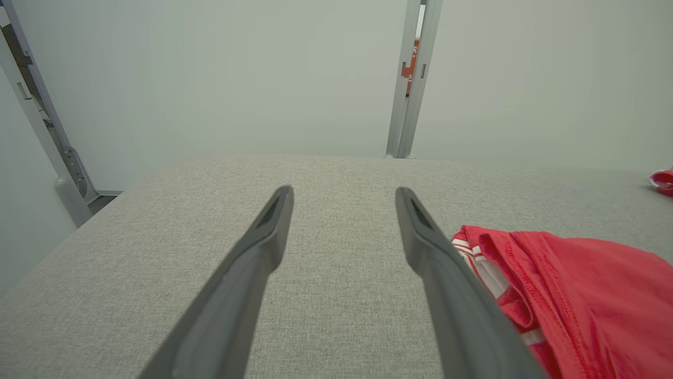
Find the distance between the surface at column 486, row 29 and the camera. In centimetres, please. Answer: 61.5
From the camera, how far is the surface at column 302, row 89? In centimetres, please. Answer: 69.0
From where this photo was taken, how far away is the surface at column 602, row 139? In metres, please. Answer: 0.768
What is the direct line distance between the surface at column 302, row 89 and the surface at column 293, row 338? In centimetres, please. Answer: 62.3
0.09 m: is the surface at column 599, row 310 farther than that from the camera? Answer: yep
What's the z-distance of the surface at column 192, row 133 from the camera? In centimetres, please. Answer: 75.3
